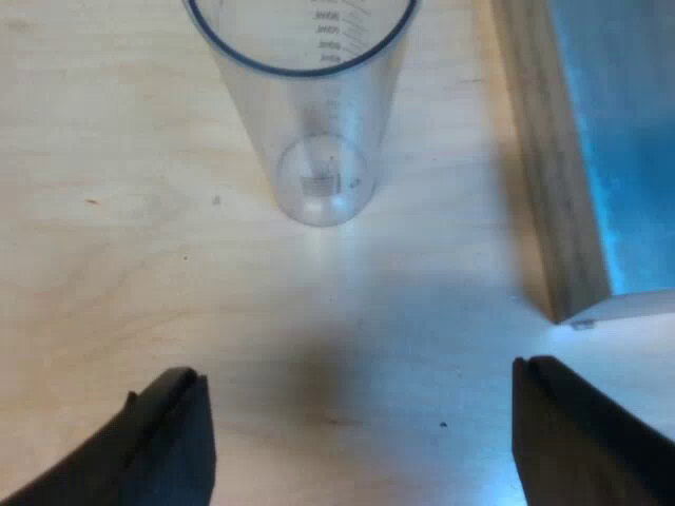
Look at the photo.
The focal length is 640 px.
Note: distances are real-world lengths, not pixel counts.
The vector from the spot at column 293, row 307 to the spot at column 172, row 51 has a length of 12.3 centimeters.
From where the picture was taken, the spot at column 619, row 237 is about 19.8 centimeters away.
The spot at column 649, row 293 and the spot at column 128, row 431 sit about 16.2 centimeters from each other.
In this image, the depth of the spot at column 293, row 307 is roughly 24.6 centimeters.
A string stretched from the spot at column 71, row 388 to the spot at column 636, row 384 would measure 20.9 centimeters.
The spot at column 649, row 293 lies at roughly 19.6 centimeters from the camera.
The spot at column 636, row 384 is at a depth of 23.9 centimeters.
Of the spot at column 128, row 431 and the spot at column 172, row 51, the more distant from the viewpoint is the spot at column 172, row 51.
